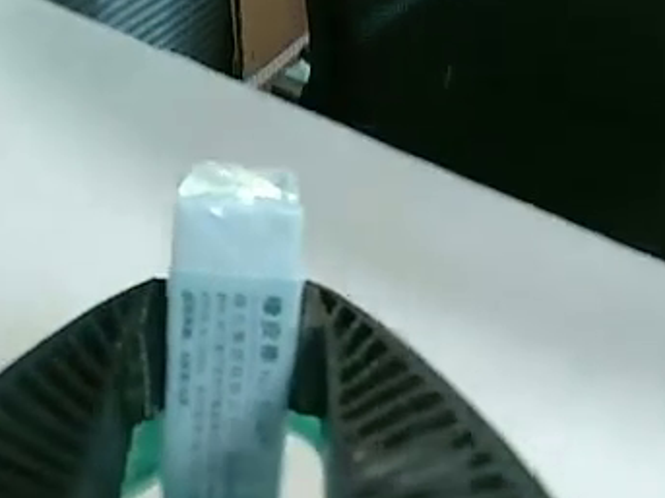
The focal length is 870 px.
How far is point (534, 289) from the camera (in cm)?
43.7
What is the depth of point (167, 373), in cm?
12.6
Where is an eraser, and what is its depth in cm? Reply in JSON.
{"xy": [227, 386], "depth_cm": 12.6}
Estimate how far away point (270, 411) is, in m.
0.13
